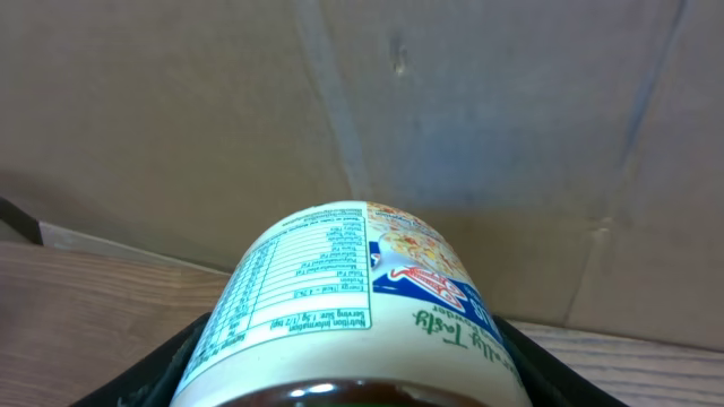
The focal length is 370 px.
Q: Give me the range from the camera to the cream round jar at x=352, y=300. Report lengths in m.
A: 0.066 m.
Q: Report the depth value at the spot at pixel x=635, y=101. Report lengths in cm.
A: 14.5 cm.
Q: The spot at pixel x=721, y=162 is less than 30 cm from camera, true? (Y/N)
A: Y.
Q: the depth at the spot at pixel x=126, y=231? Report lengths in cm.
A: 44.7 cm.
